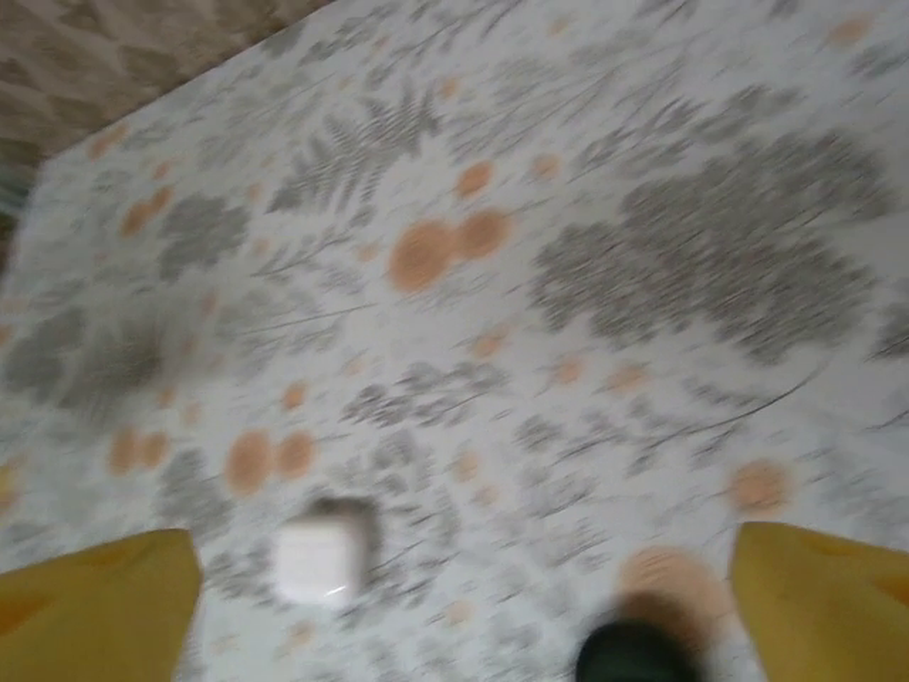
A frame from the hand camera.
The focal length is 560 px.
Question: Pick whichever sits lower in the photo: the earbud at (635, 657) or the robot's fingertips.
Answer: the earbud at (635, 657)

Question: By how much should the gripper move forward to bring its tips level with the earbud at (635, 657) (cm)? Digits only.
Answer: 6.1

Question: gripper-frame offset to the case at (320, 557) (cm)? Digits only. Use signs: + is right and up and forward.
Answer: [-7.0, -14.5, 13.7]

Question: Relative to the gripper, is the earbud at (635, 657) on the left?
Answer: no

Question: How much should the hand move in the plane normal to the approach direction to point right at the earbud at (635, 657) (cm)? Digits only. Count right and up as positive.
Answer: [6.3, -11.5]

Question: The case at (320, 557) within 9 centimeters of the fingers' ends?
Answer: no

